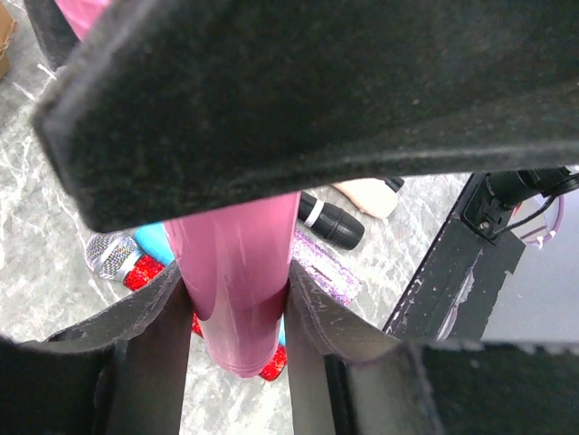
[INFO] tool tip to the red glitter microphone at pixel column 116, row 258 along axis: 13.2cm
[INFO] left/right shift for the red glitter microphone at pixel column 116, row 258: left: 13.5cm
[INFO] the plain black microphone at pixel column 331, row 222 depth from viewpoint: 48.2cm
